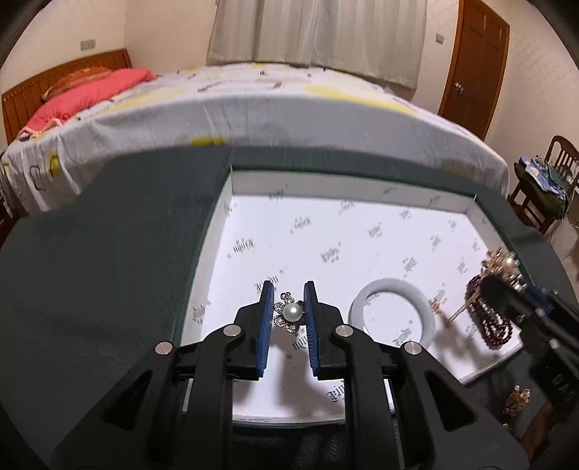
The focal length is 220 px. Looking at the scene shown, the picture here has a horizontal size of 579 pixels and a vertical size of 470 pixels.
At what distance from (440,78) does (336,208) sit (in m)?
2.22

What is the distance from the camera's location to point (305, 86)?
1.567 ft

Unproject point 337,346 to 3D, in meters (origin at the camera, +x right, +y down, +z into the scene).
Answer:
(0.018, 0.041, 0.073)

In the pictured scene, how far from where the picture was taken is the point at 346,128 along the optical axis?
38.5cm

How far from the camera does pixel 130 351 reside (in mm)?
109

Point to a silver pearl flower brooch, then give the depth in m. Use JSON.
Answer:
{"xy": [288, 314], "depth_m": 0.126}

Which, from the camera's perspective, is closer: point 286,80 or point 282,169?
point 282,169

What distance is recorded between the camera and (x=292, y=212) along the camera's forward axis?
8.63 inches

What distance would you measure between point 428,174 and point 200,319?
44.7 centimetres

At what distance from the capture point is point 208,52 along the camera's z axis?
1241 millimetres

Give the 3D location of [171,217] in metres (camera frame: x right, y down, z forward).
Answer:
(-0.121, -0.017, 0.206)

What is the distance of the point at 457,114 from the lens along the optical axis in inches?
59.60

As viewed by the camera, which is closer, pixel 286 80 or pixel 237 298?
pixel 237 298

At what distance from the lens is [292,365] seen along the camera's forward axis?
120mm

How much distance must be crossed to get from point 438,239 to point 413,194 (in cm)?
6.2

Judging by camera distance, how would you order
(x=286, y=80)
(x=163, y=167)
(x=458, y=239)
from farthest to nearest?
1. (x=286, y=80)
2. (x=163, y=167)
3. (x=458, y=239)

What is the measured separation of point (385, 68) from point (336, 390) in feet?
6.46

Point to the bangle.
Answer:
[393, 314]

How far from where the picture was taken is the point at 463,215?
9.86 inches
